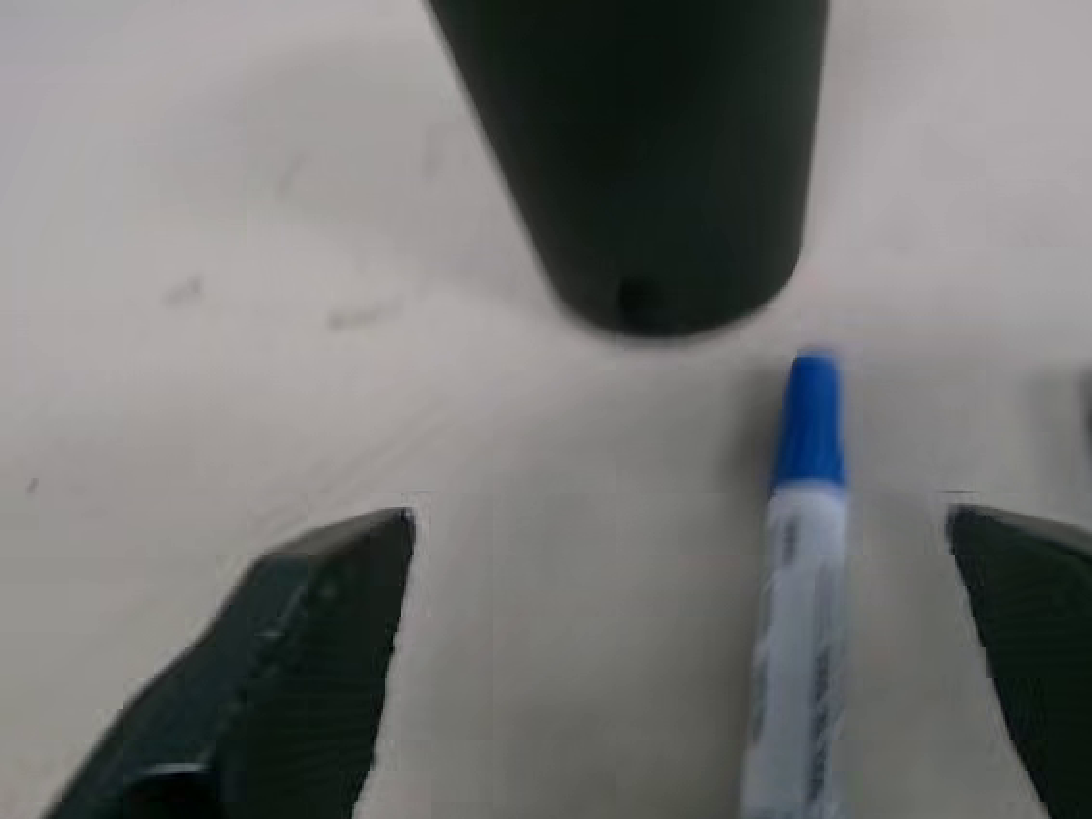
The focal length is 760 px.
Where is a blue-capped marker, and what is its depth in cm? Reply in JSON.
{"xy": [790, 791], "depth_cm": 10.7}
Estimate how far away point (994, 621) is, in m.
0.089
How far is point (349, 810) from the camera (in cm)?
7.5
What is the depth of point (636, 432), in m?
0.156
